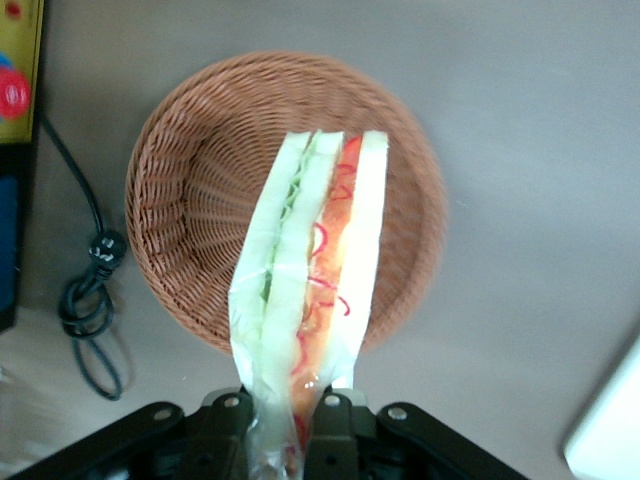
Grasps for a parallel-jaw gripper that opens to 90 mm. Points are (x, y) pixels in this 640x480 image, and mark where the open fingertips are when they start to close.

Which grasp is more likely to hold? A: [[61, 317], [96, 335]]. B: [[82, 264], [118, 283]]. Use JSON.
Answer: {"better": "B", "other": "off_balance"}

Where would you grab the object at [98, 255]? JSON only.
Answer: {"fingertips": [[58, 265], [126, 292]]}

